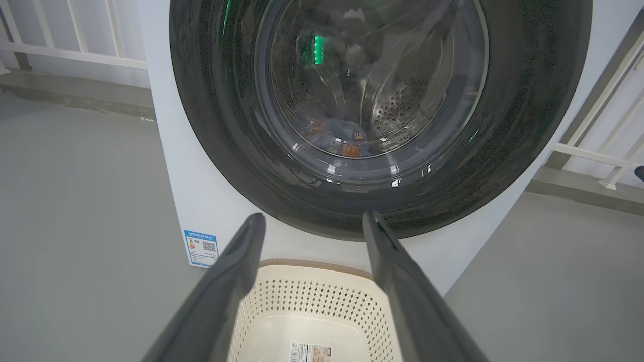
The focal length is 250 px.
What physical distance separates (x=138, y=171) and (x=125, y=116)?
1.362ft

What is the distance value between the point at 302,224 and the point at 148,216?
49.1cm

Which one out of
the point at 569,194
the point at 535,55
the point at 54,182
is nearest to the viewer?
the point at 535,55

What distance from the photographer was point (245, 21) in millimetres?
291

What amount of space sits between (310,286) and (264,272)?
96 millimetres

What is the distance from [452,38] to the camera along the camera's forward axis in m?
0.297

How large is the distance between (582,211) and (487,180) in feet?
4.296

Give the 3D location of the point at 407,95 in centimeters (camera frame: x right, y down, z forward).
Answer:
(12.8, -11.9, 35.7)

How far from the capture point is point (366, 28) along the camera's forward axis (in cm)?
31.8

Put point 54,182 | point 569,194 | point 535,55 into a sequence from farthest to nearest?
point 569,194, point 54,182, point 535,55

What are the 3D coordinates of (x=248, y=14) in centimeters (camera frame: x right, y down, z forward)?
(-8.6, -19.3, 28.7)

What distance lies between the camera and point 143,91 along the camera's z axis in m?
1.050

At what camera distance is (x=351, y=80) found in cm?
35.8

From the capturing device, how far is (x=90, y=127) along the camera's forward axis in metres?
0.929

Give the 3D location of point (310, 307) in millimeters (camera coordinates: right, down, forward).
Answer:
(-19, 270, 499)

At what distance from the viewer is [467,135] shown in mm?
331

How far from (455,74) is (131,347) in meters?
0.660

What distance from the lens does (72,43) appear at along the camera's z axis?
3.015 ft

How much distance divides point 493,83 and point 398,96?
11.9 centimetres

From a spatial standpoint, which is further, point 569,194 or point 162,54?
point 569,194

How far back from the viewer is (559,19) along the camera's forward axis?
23.1 cm

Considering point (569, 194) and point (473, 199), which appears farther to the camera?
point (569, 194)

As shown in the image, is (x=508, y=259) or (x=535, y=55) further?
(x=508, y=259)
